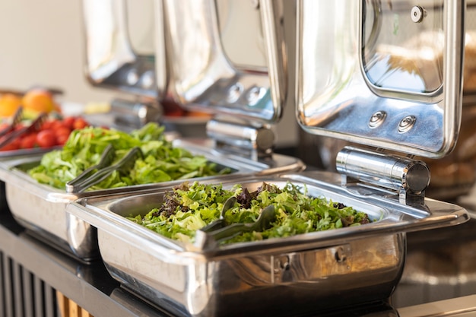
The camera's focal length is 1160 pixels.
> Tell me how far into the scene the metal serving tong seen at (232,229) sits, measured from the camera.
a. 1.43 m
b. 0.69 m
a. 1.43 m
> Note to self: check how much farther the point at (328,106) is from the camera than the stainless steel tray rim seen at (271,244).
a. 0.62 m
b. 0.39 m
b. 0.39 m
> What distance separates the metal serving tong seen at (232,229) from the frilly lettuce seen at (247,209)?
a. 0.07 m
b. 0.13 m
b. 0.13 m
